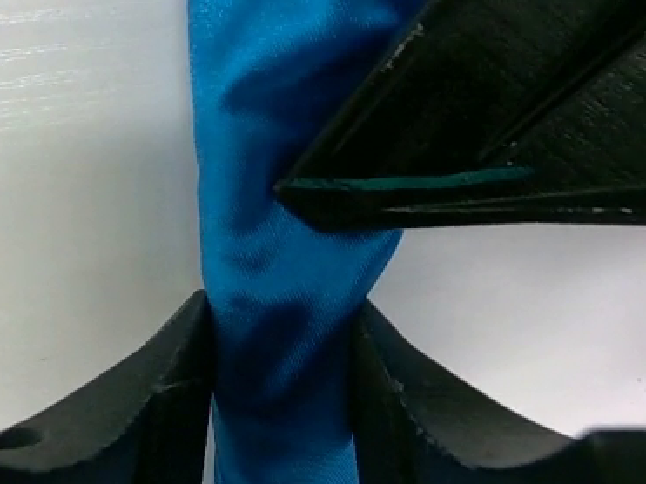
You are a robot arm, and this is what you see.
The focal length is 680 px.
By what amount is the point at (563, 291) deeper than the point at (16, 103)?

around 8.2 centimeters

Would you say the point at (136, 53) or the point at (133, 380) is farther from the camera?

the point at (136, 53)

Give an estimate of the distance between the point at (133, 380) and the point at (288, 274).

around 4.2 centimeters

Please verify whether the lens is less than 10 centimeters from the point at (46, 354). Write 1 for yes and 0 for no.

0

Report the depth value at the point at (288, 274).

around 12.9 centimeters

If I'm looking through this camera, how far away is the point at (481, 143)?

around 11.0 centimeters

